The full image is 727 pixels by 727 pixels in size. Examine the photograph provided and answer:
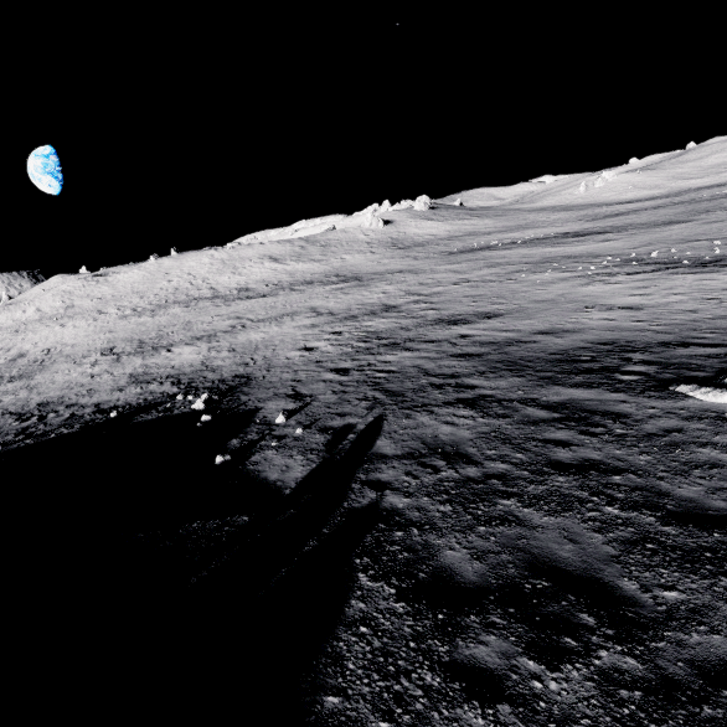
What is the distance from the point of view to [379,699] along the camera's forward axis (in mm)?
3951

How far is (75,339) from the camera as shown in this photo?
4060 centimetres

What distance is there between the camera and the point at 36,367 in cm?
3305

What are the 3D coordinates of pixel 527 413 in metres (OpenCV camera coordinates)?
(4.23, 1.30, 10.28)

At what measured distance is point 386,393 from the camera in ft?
43.0

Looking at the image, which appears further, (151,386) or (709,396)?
(151,386)

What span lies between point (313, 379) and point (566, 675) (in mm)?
13136

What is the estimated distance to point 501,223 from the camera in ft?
231

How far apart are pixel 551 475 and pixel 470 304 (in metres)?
18.3

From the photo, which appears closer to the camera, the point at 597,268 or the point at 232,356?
the point at 232,356

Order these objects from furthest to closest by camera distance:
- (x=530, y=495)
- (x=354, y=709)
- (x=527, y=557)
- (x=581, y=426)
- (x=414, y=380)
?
(x=414, y=380) → (x=581, y=426) → (x=530, y=495) → (x=527, y=557) → (x=354, y=709)

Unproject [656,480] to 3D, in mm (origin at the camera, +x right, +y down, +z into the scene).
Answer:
(5121, 2055, 6987)

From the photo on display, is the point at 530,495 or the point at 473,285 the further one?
the point at 473,285

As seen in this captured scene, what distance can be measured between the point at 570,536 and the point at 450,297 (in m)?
23.0

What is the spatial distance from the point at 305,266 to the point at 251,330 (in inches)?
1163

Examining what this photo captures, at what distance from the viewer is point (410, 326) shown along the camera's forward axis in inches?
880

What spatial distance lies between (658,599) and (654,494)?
7.93 feet

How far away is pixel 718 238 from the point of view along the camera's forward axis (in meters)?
30.0

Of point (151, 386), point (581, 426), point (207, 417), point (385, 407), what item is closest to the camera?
point (581, 426)

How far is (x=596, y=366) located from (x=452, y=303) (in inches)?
543

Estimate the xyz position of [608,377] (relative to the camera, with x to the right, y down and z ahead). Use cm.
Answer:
(711, 43, 1168)

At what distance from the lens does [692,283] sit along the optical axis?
20465 millimetres

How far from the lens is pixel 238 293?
1825 inches
